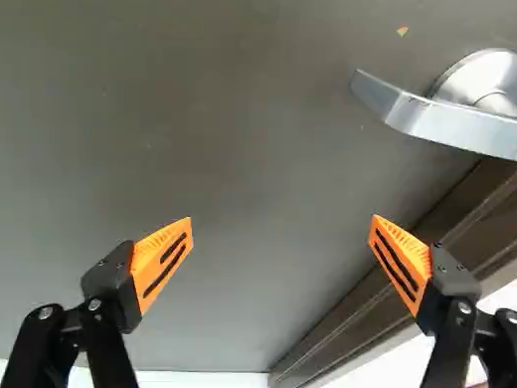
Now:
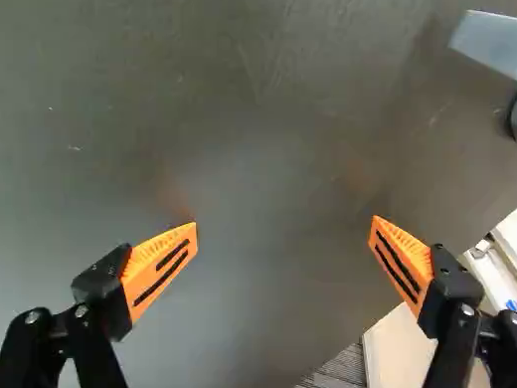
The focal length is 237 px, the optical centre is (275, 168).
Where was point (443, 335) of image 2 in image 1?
on the gripper
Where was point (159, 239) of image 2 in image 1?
moved
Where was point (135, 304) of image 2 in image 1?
moved
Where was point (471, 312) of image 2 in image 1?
on the gripper
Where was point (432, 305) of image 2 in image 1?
on the gripper
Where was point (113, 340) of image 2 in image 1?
on the gripper
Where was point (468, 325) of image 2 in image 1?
on the gripper
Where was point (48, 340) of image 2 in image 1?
on the gripper
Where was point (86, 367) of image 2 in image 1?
on the gripper
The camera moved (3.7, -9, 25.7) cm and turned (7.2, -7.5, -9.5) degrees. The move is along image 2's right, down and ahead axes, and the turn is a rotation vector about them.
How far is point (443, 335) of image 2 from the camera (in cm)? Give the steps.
In image 1: it moves with the camera, so can't triangulate
Depth ≈ 9.1 cm
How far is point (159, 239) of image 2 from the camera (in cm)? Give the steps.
In image 1: it moved, so can't triangulate
Depth ≈ 14.6 cm
